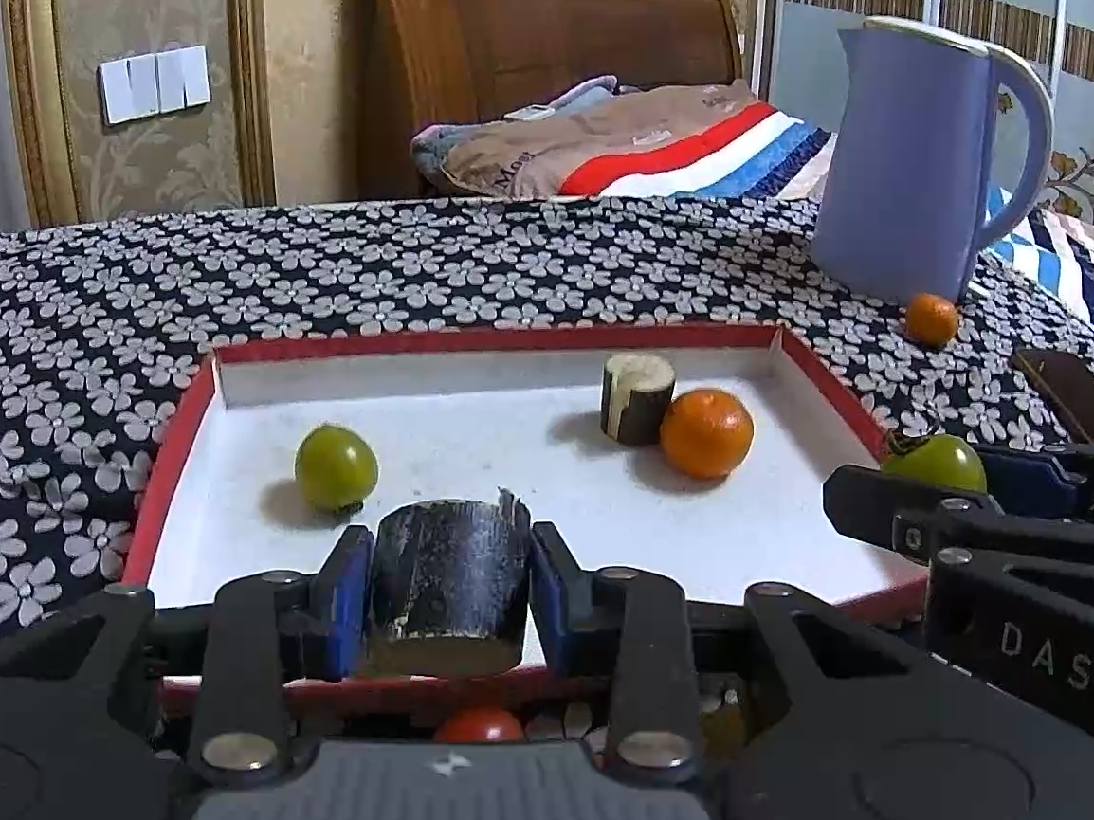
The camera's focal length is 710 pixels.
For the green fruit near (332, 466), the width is 3.5cm.
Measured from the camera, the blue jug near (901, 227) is 48.5cm away.
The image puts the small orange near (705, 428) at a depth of 30.3cm.
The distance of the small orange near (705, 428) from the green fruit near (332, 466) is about 16.3cm.
